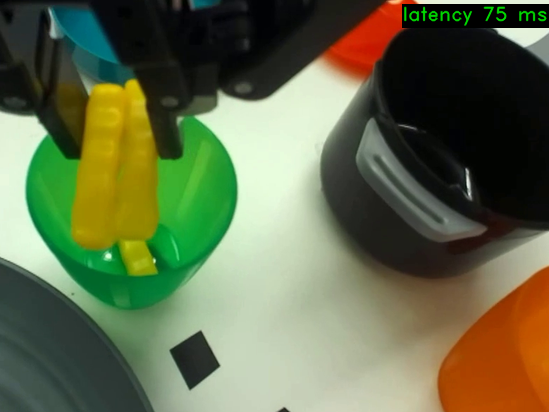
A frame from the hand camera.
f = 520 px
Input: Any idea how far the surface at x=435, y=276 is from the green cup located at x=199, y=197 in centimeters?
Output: From the surface at x=435, y=276 to the green cup located at x=199, y=197 it is 14 centimeters.
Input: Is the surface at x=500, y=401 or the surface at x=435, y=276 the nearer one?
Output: Comparing how far the surface at x=500, y=401 and the surface at x=435, y=276 are from the camera, the nearer is the surface at x=500, y=401.
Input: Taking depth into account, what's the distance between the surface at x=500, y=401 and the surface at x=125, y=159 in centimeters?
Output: Going straight from the surface at x=500, y=401 to the surface at x=125, y=159 covers 17 centimeters.
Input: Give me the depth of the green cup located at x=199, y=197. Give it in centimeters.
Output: Judging by eye, the green cup located at x=199, y=197 is 21 centimeters from the camera.
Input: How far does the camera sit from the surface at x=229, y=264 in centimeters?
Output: Relative to the camera, the surface at x=229, y=264 sits at a depth of 27 centimeters.
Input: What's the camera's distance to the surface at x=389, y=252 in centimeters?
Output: The surface at x=389, y=252 appears at a camera distance of 27 centimeters.
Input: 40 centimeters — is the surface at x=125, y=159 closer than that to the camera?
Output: Yes.
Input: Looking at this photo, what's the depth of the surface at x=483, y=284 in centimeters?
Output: In this image, the depth of the surface at x=483, y=284 is roughly 30 centimeters.
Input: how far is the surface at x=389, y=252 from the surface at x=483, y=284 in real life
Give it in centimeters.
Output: The distance of the surface at x=483, y=284 from the surface at x=389, y=252 is about 7 centimeters.
